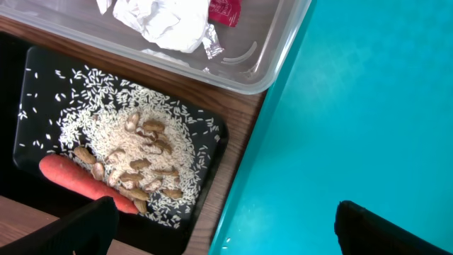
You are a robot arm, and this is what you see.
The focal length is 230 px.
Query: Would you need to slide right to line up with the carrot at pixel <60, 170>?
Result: No
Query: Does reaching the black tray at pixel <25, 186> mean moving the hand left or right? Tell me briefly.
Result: Looks like left.
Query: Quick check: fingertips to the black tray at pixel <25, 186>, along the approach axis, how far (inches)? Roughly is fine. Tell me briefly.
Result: 6in or so.
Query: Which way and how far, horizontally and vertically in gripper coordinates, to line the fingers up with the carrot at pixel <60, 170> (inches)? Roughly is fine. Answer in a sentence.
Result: It's 8in to the left and 4in down in the gripper's frame.
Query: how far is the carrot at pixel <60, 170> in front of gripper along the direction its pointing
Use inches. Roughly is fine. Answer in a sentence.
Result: It's 6in.
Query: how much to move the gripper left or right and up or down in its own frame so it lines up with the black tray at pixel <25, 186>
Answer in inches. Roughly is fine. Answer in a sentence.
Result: It's 10in to the left and 5in down.
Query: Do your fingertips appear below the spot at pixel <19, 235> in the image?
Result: No.
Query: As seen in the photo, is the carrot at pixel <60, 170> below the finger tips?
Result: No.
